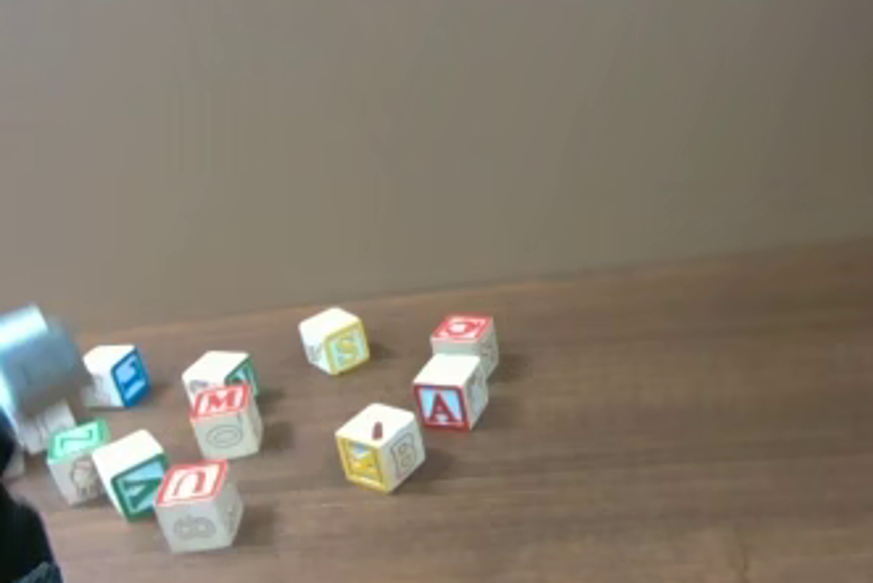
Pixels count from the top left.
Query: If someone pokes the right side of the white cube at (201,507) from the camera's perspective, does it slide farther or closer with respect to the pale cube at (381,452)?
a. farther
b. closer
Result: a
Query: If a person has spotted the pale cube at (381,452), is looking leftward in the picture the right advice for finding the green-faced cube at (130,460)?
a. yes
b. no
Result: a
